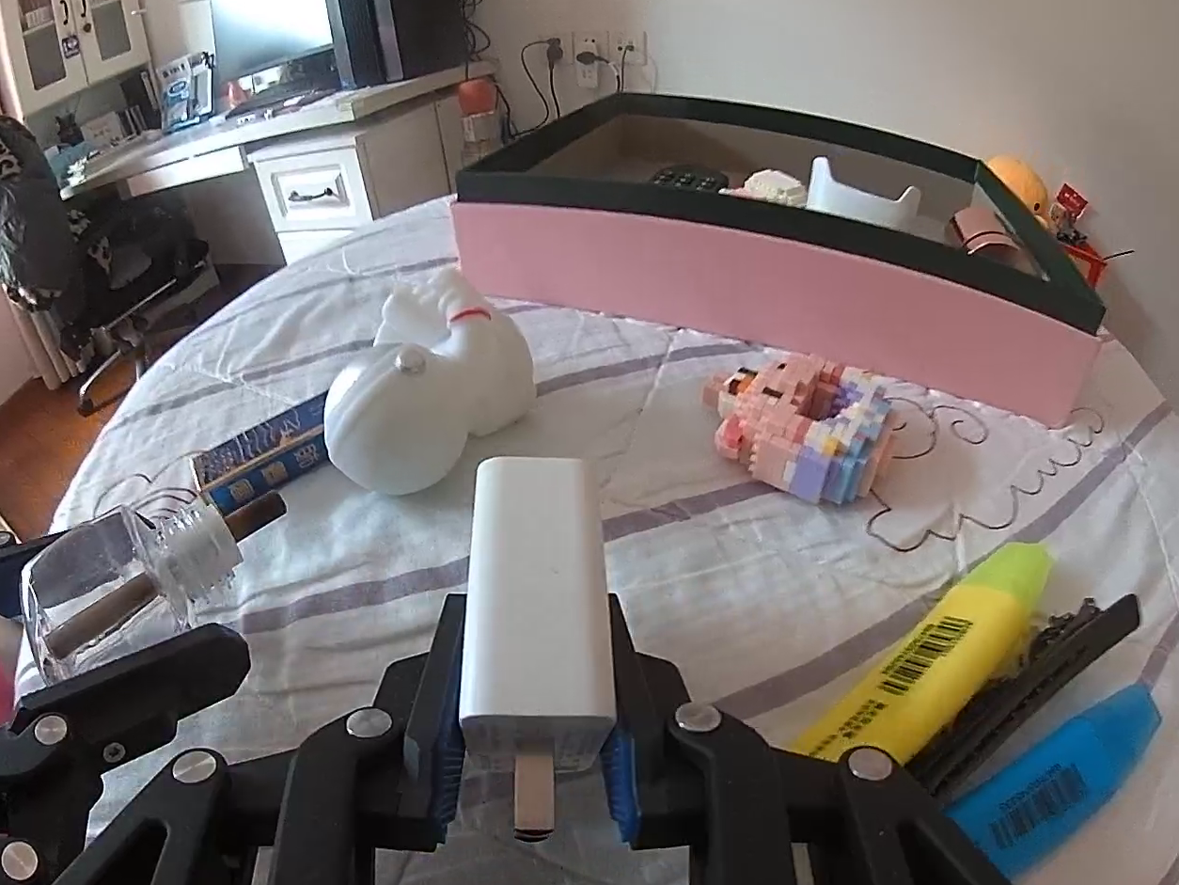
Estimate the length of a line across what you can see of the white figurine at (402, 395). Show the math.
Real size: about 6.7 cm
Edges: (328, 454), (506, 315)
Size in pixels = sqrt((506 - 328)^2 + (454 - 315)^2) = 226 px
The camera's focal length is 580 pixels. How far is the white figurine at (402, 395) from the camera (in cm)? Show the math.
Depth = focal length * real size / size in pixels = 580 * 6.7 / 226 = 17.2 cm
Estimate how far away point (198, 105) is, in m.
1.47
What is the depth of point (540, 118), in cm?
121.9
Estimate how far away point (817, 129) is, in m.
0.32
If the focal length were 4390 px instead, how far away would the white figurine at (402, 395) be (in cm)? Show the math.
Depth = focal length * real size / size in pixels = 4390 * 6.7 / 226 = 130.1 cm
